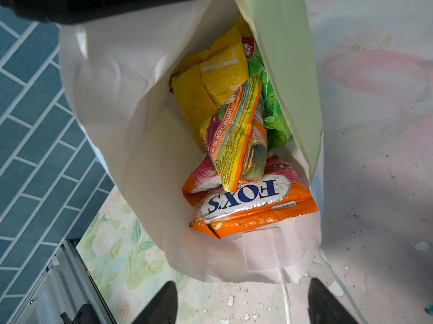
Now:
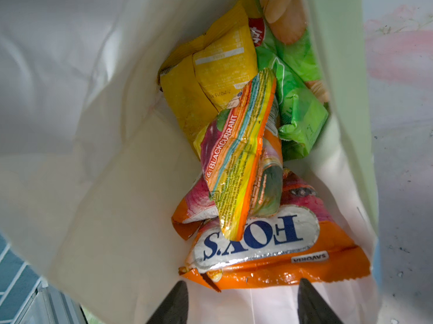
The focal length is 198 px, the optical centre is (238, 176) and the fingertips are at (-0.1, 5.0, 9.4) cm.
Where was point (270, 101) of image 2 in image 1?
[257, 98]
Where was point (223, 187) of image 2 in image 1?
[224, 157]
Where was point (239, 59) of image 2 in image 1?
[234, 67]
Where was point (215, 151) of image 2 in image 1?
[217, 133]
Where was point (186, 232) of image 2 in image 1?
[193, 200]
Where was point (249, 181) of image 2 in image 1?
[242, 152]
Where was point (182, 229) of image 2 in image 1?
[190, 198]
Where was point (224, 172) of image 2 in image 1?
[224, 147]
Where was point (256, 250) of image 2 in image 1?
[247, 203]
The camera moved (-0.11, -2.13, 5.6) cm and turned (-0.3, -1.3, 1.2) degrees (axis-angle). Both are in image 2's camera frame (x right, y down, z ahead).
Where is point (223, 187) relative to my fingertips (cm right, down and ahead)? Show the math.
Same point in image 1: (224, 157)
Lens distortion: small, but non-square pixels can throw off triangulation
Estimated depth ≈ 12.3 cm
Right of the camera = (x − centre x) × depth ÷ focal length = (223 − 238) × 12.3 ÷ 198 = -0.9 cm
Down from the camera = (y − centre y) × depth ÷ focal length = (187 − 176) × 12.3 ÷ 198 = 0.7 cm
From the fingertips = (right, down, depth) − fingertips = (-0.9, 0.7, 12.3) − (-0.1, 5.0, 9.4) = (-0.8, -4.3, 2.9) cm
Would closing now pinch that exact spot? no
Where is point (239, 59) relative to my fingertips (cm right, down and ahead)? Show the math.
Same point in image 1: (234, 67)
Lens distortion: small, but non-square pixels can throw off triangulation
Estimated depth ≈ 15.9 cm
Right of the camera ≈ 0.0 cm
Down from the camera ≈ -8.8 cm
From the fingertips = (right, down, depth) − fingertips = (0.0, -8.8, 15.9) − (-0.1, 5.0, 9.4) = (0.1, -13.8, 6.5) cm
Would closing now pinch that exact spot? no
